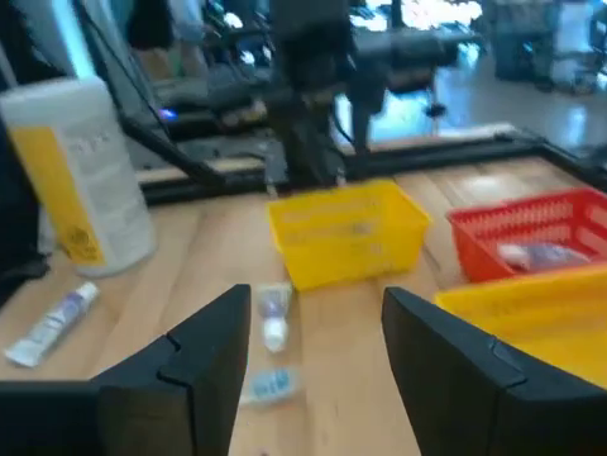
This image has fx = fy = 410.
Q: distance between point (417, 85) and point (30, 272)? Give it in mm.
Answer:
About 487 millimeters.
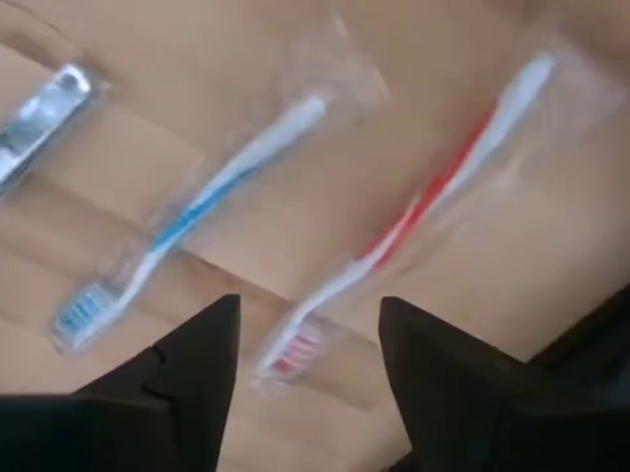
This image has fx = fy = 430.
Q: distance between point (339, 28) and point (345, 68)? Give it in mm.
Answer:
About 12 millimeters.
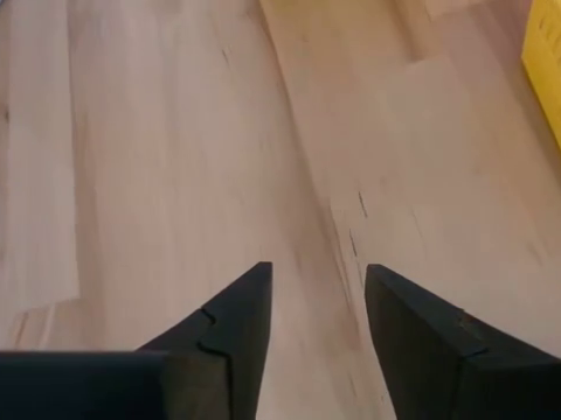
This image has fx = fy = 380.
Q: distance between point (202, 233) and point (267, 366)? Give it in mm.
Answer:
About 75 millimeters.
